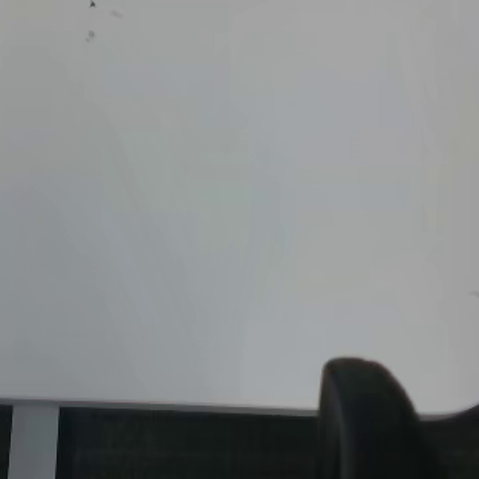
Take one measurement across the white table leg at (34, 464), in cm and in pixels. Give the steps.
True span: about 6.3 cm
Edges: (10, 463), (55, 465)
Apparent span = sqrt((55 - 10)^2 + (465 - 463)^2) = 45 px
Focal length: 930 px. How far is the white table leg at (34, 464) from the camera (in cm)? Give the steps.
Distance = focal length * true span / apparent span = 930 * 6.3 / 45 = 130.2 cm
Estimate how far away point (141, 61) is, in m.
0.546
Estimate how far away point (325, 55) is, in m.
0.545
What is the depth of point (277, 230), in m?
0.503
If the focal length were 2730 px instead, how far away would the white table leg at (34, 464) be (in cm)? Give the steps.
Distance = focal length * true span / apparent span = 2730 * 6.3 / 45 = 382.2 cm
